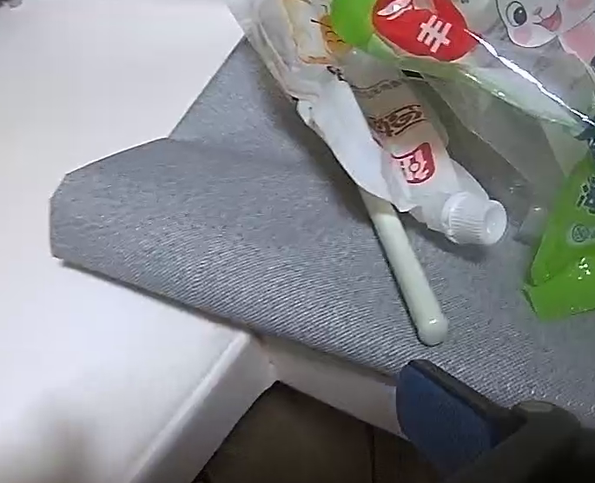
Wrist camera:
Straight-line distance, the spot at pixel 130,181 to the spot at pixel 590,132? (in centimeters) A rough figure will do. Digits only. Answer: 18
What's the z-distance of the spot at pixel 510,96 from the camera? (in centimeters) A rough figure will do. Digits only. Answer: 21
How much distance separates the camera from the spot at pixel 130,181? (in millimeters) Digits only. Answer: 268
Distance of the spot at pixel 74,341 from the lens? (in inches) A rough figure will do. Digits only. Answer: 10
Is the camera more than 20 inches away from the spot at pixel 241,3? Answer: No.
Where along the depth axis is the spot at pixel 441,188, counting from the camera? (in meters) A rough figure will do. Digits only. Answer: 0.25
